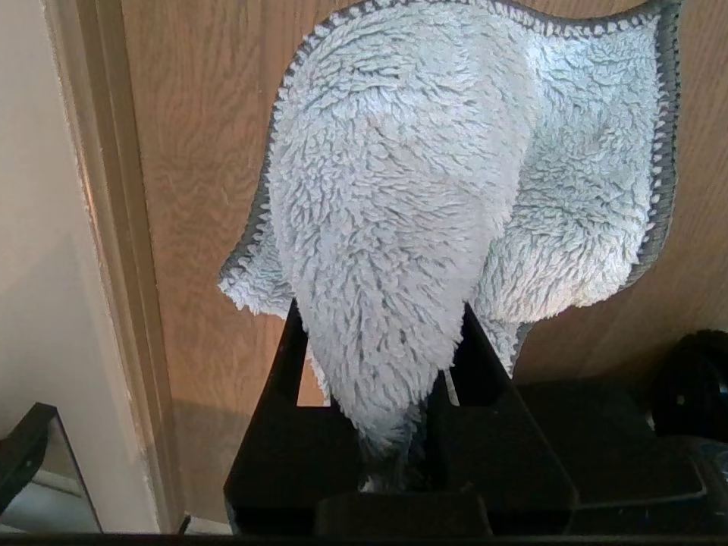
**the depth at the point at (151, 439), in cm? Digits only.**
65.9

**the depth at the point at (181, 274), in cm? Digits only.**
54.9

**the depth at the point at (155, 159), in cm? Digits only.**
46.4

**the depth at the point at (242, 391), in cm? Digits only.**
66.7

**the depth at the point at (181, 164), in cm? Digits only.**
46.7

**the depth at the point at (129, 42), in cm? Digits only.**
40.0

